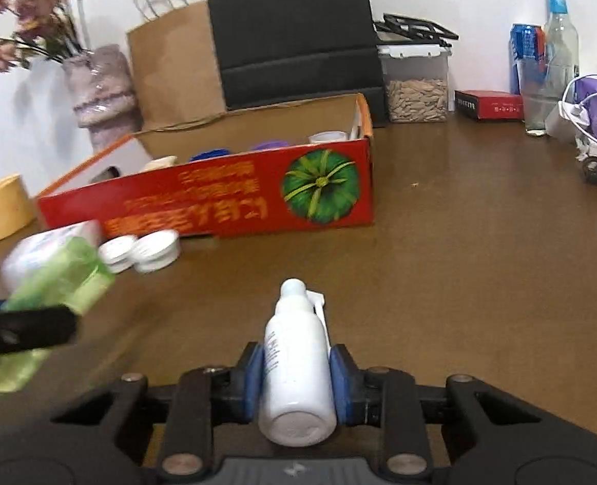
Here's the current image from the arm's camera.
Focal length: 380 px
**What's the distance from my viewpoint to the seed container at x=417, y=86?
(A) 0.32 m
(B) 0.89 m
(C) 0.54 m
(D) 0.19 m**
C

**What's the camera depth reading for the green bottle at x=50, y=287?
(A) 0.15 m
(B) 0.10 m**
A

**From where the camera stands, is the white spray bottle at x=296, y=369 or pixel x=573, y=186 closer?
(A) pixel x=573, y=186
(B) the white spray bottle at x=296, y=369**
B

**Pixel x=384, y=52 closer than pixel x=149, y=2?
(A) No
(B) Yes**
B

